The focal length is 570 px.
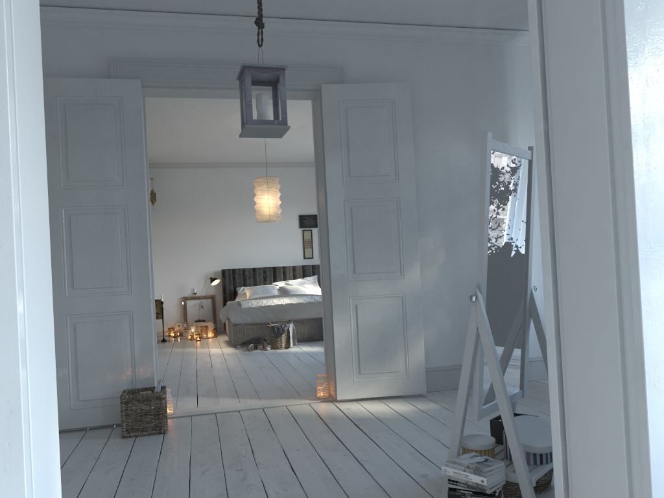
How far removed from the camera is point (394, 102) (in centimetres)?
429

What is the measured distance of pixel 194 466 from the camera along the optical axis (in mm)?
2985

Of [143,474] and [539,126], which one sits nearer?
[539,126]

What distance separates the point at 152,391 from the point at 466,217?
8.78ft

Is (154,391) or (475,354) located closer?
(475,354)

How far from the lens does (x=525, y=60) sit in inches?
186

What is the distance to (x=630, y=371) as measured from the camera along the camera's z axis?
53.5 inches

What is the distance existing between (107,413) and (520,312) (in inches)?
109

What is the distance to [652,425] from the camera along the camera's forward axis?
129 cm

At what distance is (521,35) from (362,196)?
1.90 metres

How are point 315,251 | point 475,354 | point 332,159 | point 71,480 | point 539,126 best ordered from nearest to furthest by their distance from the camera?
point 539,126 < point 475,354 < point 71,480 < point 332,159 < point 315,251

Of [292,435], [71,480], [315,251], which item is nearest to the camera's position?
[71,480]

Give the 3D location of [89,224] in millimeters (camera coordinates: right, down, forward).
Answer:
(-1621, -233, 3837)

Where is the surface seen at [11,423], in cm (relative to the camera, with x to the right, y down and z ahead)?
(-55, 28, 98)

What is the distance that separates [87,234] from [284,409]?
1810mm

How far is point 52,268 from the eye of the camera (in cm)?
378

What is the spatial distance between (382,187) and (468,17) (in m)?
1.44

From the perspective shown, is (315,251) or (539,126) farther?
(315,251)

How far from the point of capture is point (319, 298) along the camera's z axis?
7.82 metres

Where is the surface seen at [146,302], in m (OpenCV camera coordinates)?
(-1.26, 0.29, 3.91)

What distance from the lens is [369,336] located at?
167 inches

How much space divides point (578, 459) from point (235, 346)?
6473mm

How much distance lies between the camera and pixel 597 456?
1.46 meters
